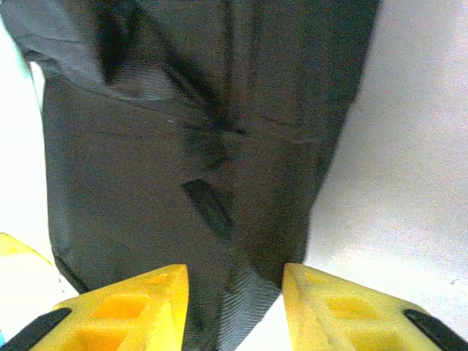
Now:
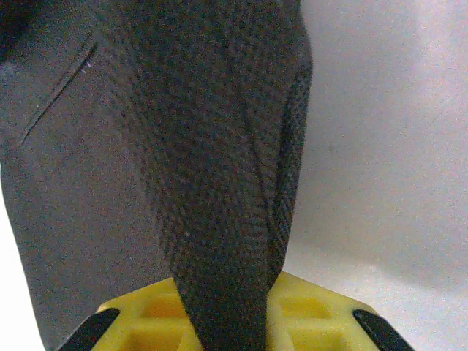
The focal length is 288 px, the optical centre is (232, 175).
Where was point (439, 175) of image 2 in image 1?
[437, 142]
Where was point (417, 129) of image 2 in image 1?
[431, 103]
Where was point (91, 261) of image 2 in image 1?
[121, 171]
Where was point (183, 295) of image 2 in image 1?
on the gripper
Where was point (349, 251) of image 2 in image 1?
[350, 195]
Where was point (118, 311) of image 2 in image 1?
on the gripper
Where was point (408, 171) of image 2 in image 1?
[415, 135]
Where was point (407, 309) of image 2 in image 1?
[382, 246]
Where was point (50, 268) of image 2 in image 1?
[78, 172]
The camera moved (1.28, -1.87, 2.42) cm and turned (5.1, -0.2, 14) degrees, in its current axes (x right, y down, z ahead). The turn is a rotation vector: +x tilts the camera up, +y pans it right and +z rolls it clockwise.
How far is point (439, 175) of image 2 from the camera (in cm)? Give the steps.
Match in image 1: (437, 142)
Lens distortion: small
Corrected for the turn = (437, 142) rotated by (-5.1, 0.2, -14) degrees = (425, 119)
Shift in y = 119 - 175 = -56 px
Pixels from centre = 119 - 175 = -56 px
Depth = (focal length · move down - pixels from centre · move ahead) / shift = (288 · (-1.87) - (-56) · 2.42) / (-56) = (-538.56 - (-135.52)) / (-56) = -403.04 / (-56) = 7.2 cm
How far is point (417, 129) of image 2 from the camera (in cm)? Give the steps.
Match in image 1: (431, 103)
Lens distortion: small
Corrected for the turn = (431, 103) rotated by (-5.1, 0.2, -14) degrees = (408, 85)
Shift in y = 85 - 129 = -44 px
Pixels from centre = 85 - 175 = -90 px
Depth = (focal length · move down - pixels from centre · move ahead) / shift = (288 · (-1.87) - (-90) · 2.42) / (-44) = (-538.56 - (-217.8)) / (-44) = -320.76 / (-44) = 7.3 cm
